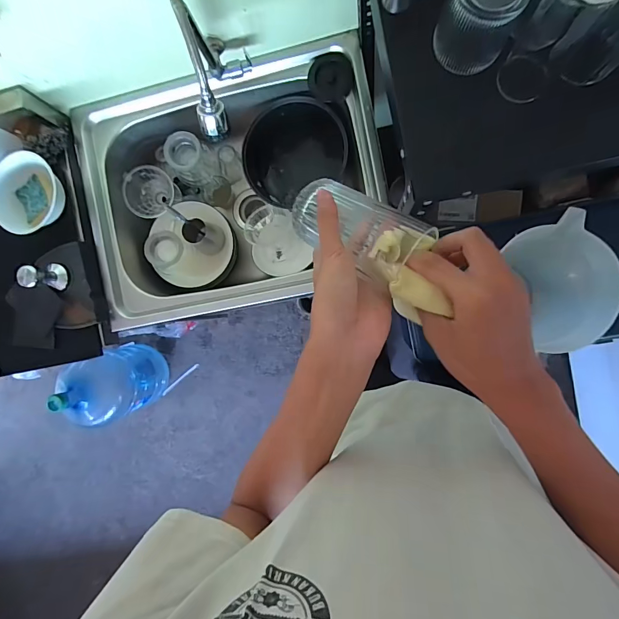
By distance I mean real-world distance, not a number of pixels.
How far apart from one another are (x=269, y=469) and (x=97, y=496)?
1925mm

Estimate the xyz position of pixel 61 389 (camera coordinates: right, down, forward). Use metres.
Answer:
(-0.877, 0.282, 1.297)

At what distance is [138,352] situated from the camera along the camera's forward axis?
5.245 ft

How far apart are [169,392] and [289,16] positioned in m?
1.483

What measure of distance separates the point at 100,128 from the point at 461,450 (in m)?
0.914

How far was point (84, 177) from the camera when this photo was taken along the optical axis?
79.6 centimetres

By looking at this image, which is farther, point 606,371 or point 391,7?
point 606,371

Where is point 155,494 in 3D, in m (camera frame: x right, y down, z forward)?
(-0.708, 0.854, 1.690)

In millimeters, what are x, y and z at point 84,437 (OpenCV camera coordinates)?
(-1065, 603, 1735)

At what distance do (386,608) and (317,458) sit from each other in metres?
0.158

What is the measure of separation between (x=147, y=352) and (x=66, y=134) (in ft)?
3.434

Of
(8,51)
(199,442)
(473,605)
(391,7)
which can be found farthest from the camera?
(199,442)

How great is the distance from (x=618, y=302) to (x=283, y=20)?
0.695 meters

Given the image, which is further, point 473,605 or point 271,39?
point 271,39

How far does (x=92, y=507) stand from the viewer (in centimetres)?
182.8

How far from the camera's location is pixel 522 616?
0.627ft

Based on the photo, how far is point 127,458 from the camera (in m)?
1.701

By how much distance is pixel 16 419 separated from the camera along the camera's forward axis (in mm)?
1860

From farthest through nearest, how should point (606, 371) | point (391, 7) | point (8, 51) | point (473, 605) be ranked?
point (606, 371) → point (8, 51) → point (391, 7) → point (473, 605)

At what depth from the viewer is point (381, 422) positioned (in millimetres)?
451

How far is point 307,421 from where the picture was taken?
334 millimetres

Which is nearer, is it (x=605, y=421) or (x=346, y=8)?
(x=346, y=8)

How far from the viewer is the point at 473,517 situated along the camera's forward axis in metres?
0.265
